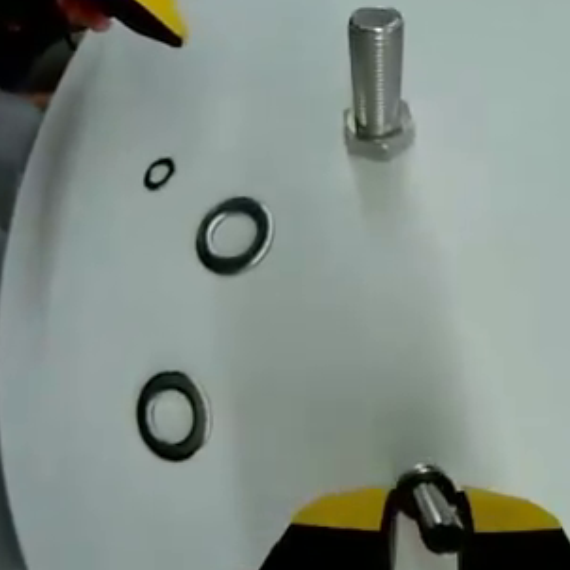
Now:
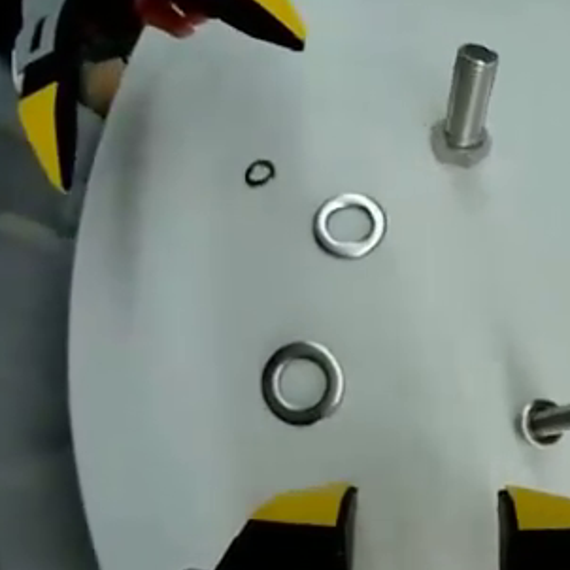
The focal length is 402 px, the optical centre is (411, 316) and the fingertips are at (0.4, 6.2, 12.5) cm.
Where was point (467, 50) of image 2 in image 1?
[360, 15]
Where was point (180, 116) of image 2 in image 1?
[103, 111]
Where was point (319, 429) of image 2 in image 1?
[190, 463]
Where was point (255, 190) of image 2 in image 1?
[152, 194]
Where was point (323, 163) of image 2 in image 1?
[221, 159]
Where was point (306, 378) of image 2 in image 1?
[176, 410]
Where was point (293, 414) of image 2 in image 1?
[165, 448]
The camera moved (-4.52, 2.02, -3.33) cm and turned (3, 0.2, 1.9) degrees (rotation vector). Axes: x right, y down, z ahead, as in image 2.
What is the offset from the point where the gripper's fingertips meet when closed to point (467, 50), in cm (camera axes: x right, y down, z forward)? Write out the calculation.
Same point in image 1: (360, 15)
Lens distortion: too large to triangulate
Estimated depth ≈ 14.7 cm
Right of the camera ≈ 2.4 cm
Down from the camera ≈ -11.7 cm
Offset = (right, down, depth) - fingertips = (2.4, -11.7, 14.7) - (0.4, 6.2, 12.5) = (2.0, -17.9, 2.2) cm
Would closing now pinch that exact spot? no
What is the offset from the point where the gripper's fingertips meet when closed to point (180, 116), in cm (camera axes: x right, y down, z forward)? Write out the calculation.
Same point in image 1: (103, 111)
Lens distortion: too large to triangulate
Estimated depth ≈ 21.3 cm
Right of the camera ≈ -15.6 cm
Down from the camera ≈ -13.5 cm
Offset = (right, down, depth) - fingertips = (-15.6, -13.5, 21.3) - (0.4, 6.2, 12.5) = (-16.0, -19.7, 8.8) cm
Would closing now pinch that exact spot? no
